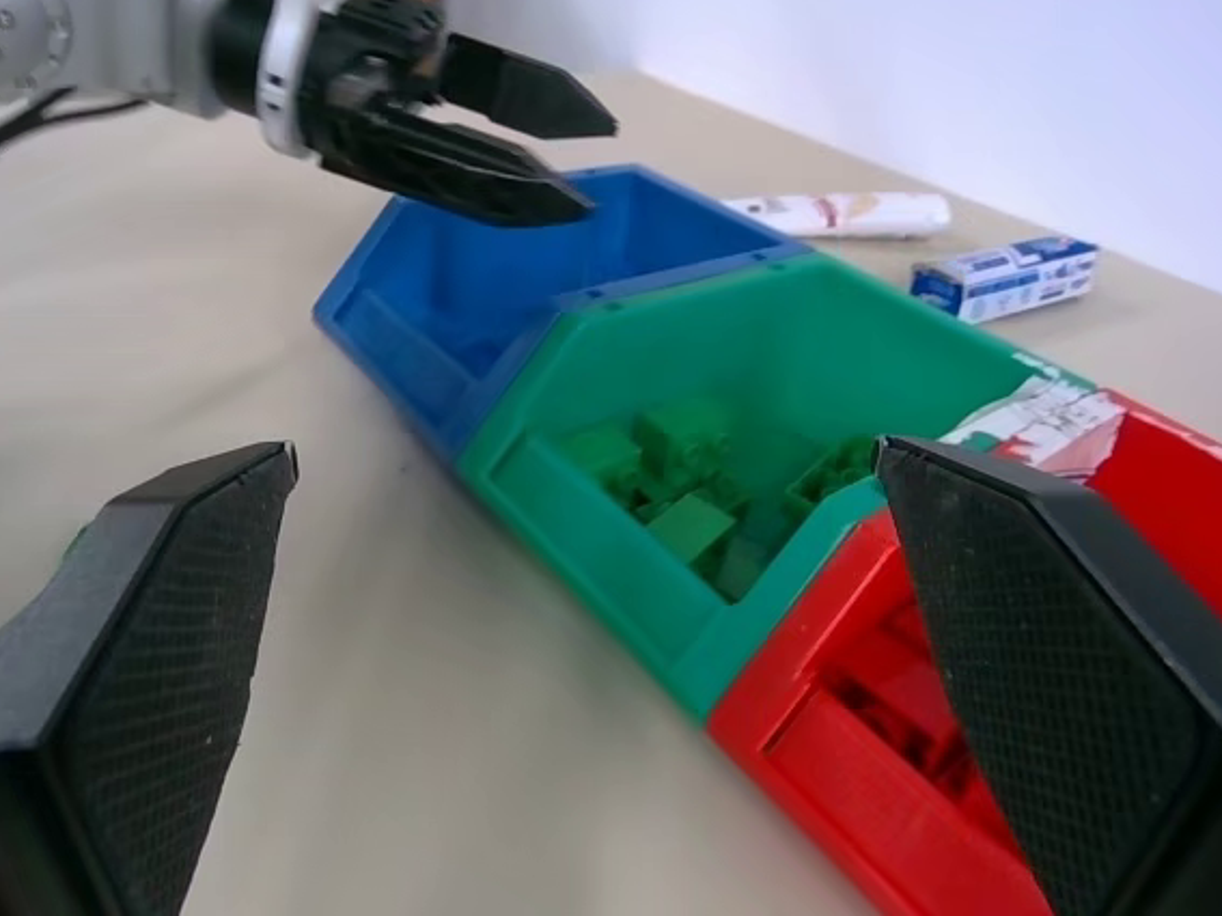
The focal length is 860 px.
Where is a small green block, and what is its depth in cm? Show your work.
Location: (692, 529)
Edges: (664, 513), (721, 548)
Size in the image = sqrt((721 - 664)^2 + (548 - 513)^2) = 67 px
True size: about 2.1 cm
Depth = focal length * true size / size in the image = 860 * 2.1 / 67 = 27.0 cm
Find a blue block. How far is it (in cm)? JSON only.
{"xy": [442, 302], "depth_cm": 38.4}
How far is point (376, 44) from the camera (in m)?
0.279
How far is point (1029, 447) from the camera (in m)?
0.247
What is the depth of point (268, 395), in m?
0.366
